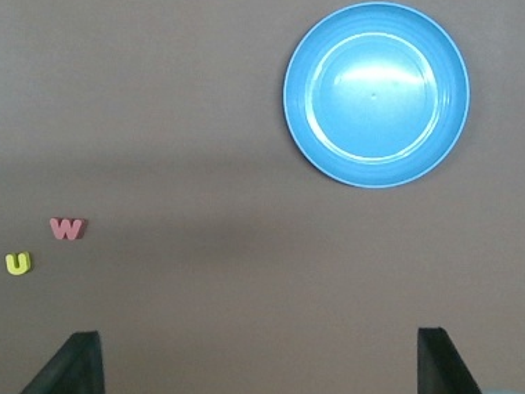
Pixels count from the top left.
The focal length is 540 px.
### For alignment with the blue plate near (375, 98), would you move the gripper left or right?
right

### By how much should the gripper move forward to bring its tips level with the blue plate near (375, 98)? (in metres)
0.430

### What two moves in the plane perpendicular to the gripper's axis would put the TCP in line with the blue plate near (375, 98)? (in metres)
0.100 right / 0.057 up

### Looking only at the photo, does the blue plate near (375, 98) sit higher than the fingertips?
yes

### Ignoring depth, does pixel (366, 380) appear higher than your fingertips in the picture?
no

